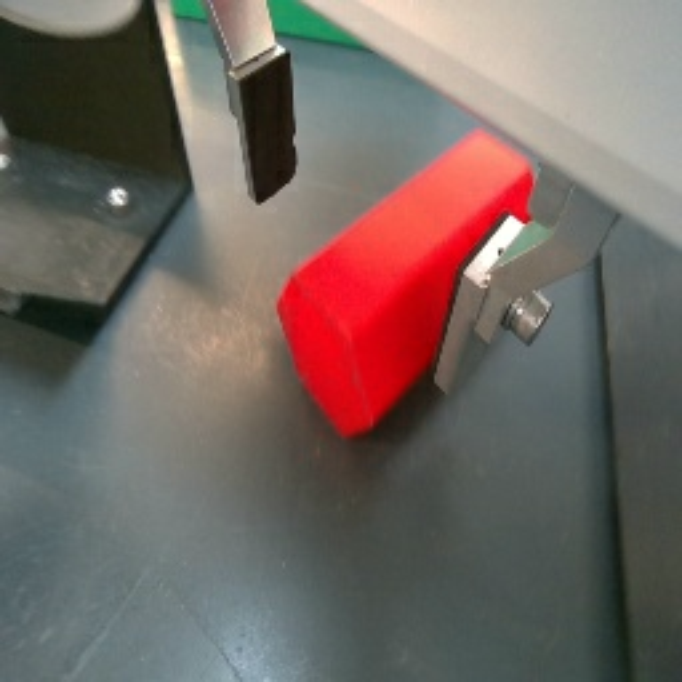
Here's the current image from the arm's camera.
* **the spot at pixel [344, 496]/the spot at pixel [187, 139] farther from lens:** The spot at pixel [187, 139]
* **the spot at pixel [265, 651]/the spot at pixel [334, 427] farther from lens:** The spot at pixel [334, 427]
* **range to the spot at pixel [94, 571]:** 131 mm
* **true distance the spot at pixel [265, 651] to the spot at pixel [334, 427]:** 60 mm
* **depth to the spot at pixel [91, 579]:** 130 mm
* **the spot at pixel [307, 440] camera depth:** 154 mm
* **straight-line distance the spot at pixel [344, 496] to the spot at pixel [187, 139]:** 194 mm
